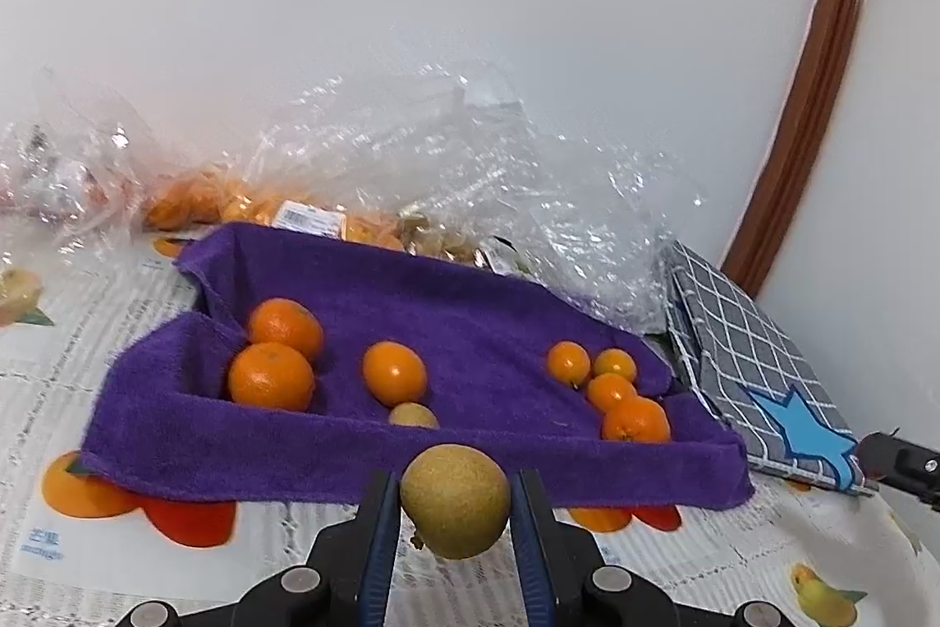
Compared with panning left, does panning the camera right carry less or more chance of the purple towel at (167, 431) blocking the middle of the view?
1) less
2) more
1
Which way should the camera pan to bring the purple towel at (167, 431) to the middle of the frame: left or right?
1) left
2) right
1
